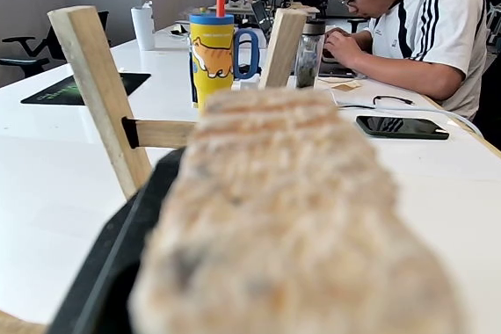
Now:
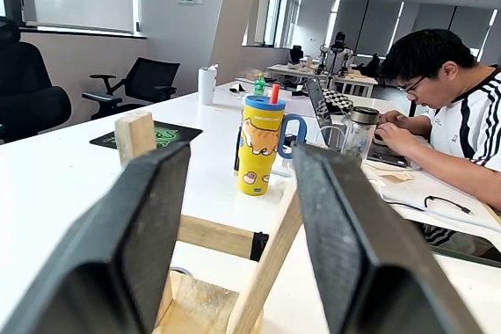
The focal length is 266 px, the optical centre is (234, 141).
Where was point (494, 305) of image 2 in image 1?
[441, 168]
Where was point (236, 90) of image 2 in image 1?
[179, 31]
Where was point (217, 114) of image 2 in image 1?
[163, 58]
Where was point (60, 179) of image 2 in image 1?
out of view
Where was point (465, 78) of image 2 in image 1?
out of view
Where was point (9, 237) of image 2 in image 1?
out of view
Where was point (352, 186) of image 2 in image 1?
on the gripper
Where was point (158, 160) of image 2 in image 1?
on the gripper
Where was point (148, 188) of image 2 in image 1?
on the gripper
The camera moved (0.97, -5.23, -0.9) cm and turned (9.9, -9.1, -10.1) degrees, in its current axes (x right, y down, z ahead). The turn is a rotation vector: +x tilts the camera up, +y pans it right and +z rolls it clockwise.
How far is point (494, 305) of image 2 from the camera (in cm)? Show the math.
In image 1: (441, 168)
Lens distortion: too large to triangulate
Depth ≈ 33.8 cm
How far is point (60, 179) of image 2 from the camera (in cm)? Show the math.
In image 1: out of view, so can't triangulate
Depth ≈ 50.4 cm
